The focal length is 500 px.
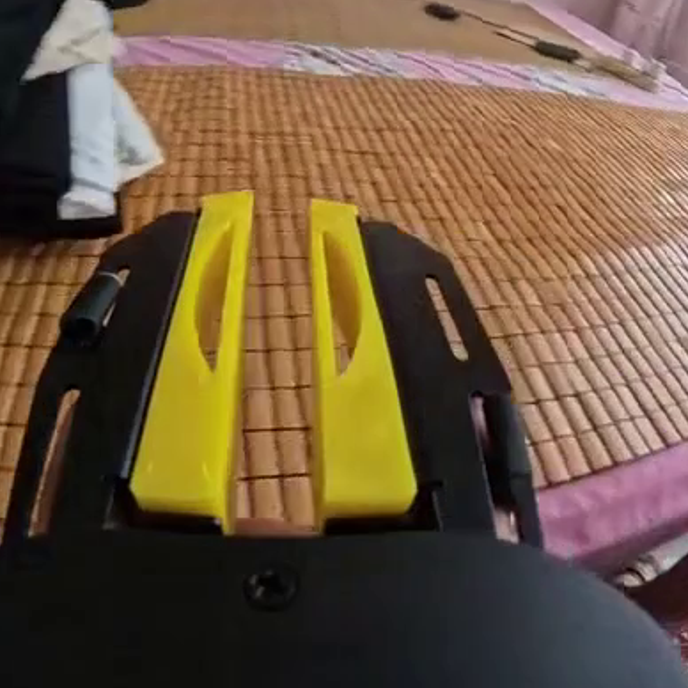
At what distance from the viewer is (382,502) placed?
71 mm

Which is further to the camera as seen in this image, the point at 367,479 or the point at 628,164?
the point at 628,164

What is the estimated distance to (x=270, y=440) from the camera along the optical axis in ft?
1.537

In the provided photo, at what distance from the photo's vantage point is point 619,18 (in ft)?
6.549

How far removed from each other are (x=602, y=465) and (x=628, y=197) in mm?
612

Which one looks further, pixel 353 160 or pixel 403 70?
pixel 403 70

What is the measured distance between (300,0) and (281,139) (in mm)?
1040

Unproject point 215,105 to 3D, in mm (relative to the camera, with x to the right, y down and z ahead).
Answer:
(-242, -440, 836)

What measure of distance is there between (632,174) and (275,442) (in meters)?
0.926

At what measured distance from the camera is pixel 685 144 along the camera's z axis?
1109 millimetres

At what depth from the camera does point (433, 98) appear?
1007mm

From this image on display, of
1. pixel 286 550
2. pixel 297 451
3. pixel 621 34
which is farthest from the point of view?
pixel 621 34

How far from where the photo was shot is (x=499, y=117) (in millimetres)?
994

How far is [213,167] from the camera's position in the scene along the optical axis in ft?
2.331

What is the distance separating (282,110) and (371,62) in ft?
1.320

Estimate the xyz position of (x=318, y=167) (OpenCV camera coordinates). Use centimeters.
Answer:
(-3.9, -27.7, 75.4)

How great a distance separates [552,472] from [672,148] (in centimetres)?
106.3

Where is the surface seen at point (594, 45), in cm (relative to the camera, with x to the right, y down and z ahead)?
(107.1, -112.6, 163.8)

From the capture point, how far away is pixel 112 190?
19.77 inches

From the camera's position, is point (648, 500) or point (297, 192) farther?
point (297, 192)

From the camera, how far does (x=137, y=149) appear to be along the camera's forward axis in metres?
0.607

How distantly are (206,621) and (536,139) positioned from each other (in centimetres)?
109.9

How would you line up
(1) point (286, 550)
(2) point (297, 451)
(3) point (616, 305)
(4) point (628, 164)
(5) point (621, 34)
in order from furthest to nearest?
(5) point (621, 34)
(4) point (628, 164)
(3) point (616, 305)
(2) point (297, 451)
(1) point (286, 550)
